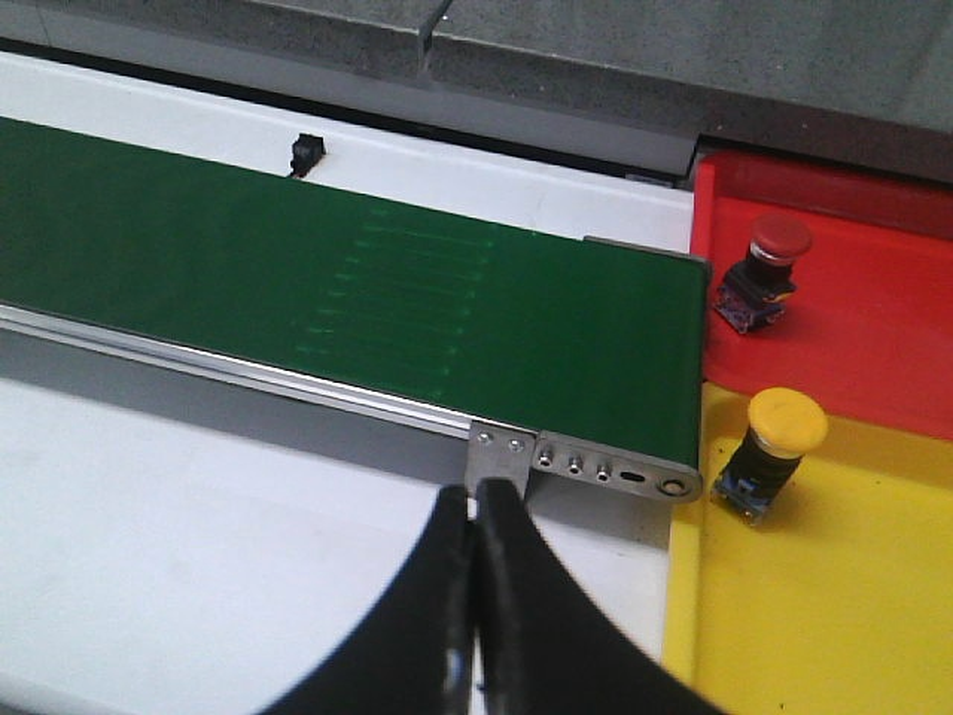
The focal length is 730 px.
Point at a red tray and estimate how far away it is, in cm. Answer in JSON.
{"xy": [861, 341], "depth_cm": 49.9}
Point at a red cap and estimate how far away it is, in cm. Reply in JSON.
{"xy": [779, 234], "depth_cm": 44.9}
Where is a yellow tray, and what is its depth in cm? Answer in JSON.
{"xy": [815, 611], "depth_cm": 37.1}
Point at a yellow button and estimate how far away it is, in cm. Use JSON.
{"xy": [785, 417], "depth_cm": 35.7}
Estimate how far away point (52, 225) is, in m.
0.434
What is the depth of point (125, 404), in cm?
43.7
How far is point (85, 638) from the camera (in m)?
0.347
